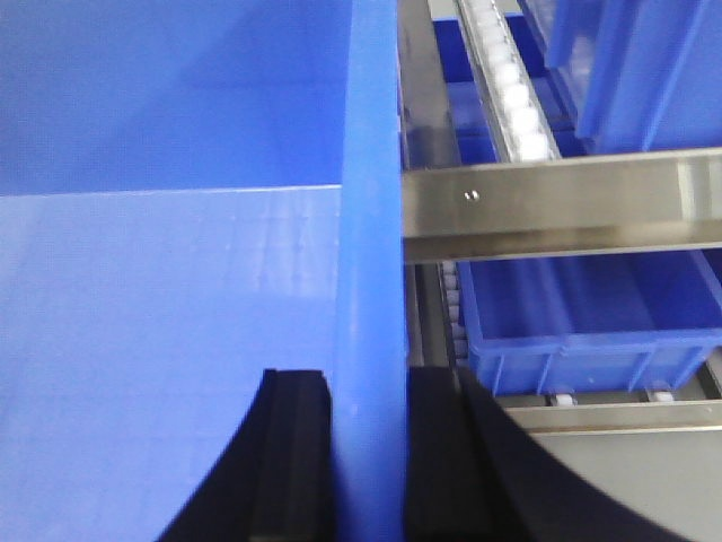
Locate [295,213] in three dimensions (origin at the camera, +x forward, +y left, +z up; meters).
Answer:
(0.331, 0.039, 0.023)

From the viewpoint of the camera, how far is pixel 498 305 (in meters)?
0.91

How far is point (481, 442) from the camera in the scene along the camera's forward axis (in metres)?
0.09

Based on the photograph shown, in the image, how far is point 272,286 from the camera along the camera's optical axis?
307mm

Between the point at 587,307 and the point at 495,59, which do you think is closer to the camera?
the point at 495,59

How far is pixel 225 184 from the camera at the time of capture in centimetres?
33.7

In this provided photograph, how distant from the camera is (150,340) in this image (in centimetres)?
29.8

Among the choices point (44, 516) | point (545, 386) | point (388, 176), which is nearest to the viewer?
point (388, 176)

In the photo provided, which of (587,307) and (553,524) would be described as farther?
(587,307)

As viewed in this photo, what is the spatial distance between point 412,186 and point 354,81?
18.1 centimetres

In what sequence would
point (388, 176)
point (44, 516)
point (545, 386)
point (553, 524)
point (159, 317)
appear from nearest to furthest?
point (553, 524) < point (388, 176) < point (44, 516) < point (159, 317) < point (545, 386)

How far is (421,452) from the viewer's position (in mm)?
86

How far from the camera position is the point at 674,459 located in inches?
38.73

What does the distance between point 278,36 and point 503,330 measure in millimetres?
726

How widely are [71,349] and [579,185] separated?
1.099ft

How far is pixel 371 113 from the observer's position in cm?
17.5

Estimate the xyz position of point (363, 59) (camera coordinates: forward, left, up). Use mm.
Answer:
(194, -1, 67)

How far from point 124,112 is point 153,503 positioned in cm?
19.1

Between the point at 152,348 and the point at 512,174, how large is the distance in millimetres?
258

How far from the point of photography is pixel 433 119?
1.538ft

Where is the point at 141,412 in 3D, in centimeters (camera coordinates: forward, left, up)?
(27.8, 10.8, -7.9)

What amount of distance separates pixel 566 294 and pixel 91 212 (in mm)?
777
